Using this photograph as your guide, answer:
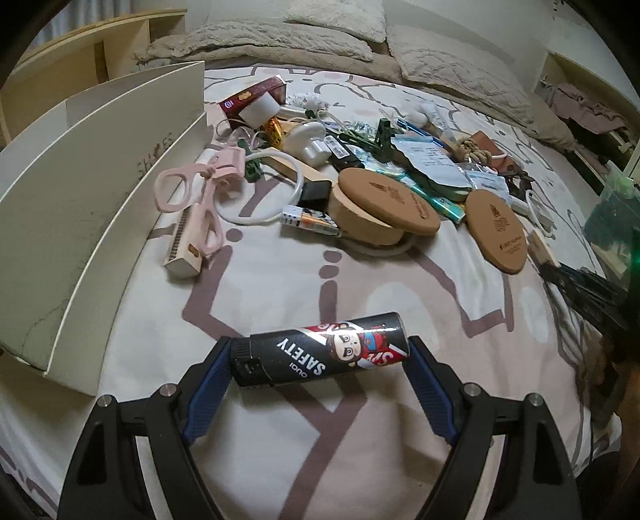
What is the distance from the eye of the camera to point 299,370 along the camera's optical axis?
3.96 inches

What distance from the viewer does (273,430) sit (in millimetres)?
105

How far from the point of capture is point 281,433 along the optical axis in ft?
0.344

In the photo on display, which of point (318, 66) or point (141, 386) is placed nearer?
point (141, 386)

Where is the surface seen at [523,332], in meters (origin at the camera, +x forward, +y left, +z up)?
(0.153, -0.179, -0.050)

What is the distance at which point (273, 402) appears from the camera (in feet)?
0.374

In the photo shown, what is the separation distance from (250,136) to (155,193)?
159mm

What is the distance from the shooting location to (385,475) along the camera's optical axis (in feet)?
0.305

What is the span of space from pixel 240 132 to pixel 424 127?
323 mm

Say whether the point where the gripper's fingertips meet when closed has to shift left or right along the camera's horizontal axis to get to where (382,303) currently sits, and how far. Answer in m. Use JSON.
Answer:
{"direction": "right", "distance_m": 0.044}

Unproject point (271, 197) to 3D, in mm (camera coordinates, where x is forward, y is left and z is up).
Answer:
(207, 40, 68)

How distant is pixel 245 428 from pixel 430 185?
0.263 metres

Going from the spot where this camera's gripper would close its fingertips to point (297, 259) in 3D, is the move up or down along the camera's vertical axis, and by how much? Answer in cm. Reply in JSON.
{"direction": "up", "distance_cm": 4.6}

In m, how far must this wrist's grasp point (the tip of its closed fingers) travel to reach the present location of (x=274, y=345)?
0.033

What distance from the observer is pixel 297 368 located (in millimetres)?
101

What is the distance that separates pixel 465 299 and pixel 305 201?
0.145 m

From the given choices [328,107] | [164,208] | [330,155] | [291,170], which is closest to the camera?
[164,208]

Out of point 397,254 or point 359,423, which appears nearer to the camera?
point 359,423

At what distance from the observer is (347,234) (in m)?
0.179

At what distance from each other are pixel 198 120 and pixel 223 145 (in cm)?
5.3

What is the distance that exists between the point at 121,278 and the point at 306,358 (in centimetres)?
14.1

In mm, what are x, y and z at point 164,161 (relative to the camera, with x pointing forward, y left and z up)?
(168, 134, 99)

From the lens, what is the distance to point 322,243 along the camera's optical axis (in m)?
0.185

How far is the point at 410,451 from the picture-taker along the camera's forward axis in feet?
0.331

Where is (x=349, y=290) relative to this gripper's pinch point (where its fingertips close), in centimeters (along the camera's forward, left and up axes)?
(3.3, -2.2, 2.4)

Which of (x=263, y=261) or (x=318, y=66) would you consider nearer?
(x=263, y=261)

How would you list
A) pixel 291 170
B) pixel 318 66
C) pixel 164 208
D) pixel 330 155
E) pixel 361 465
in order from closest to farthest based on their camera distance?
1. pixel 361 465
2. pixel 164 208
3. pixel 291 170
4. pixel 330 155
5. pixel 318 66
